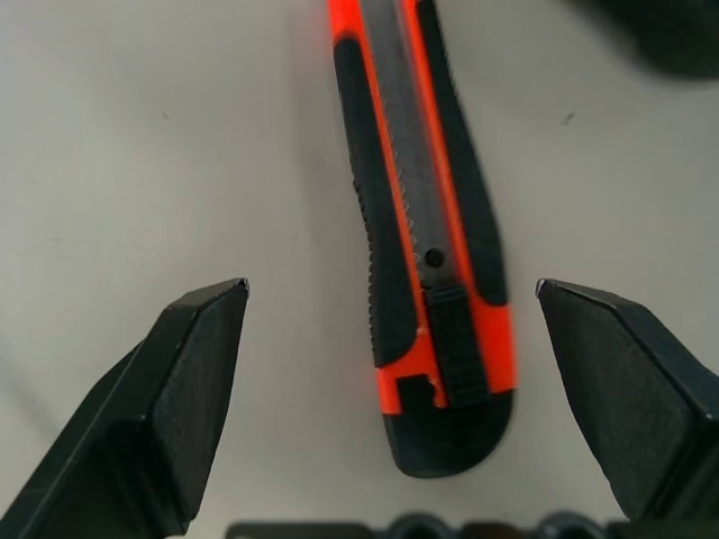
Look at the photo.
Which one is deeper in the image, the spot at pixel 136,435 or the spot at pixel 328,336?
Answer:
The spot at pixel 328,336
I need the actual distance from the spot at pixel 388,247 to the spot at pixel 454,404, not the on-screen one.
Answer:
4.4 centimeters
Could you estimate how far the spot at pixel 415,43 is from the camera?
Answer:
11.5 centimeters
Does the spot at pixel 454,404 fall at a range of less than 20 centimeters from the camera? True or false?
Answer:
True
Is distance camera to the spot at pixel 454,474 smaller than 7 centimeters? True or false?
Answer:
False
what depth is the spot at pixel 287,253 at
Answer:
12.5 centimeters
